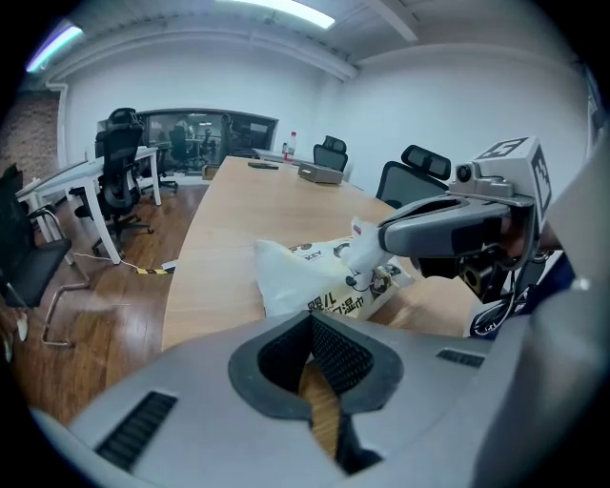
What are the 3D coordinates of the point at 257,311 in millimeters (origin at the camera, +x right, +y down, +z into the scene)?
(-43, 60, 114)

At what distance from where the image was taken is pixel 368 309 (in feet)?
0.423

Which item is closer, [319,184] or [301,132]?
[319,184]

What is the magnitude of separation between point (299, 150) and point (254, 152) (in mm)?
971

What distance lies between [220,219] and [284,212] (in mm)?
125

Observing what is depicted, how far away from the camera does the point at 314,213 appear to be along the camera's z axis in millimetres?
324

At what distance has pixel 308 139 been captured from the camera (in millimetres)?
2406

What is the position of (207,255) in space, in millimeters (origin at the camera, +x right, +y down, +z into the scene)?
(-113, 16, 144)

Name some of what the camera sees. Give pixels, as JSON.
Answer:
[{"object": "white wet wipe", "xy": [364, 252]}]

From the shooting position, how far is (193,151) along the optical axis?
1.998 metres

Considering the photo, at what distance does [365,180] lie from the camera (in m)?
1.731

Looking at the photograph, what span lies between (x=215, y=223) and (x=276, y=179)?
374 mm

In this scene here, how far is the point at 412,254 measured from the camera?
84 millimetres

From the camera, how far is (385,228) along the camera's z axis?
96 millimetres

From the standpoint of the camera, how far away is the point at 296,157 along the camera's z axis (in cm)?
207.5

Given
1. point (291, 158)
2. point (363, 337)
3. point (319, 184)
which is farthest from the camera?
point (291, 158)

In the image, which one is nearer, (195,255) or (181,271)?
(181,271)

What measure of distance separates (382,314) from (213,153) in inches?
127.95
